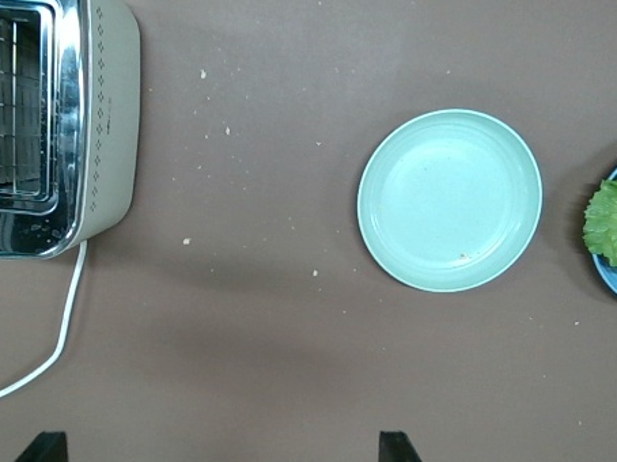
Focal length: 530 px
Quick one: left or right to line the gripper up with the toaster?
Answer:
left
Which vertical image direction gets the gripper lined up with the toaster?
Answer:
up
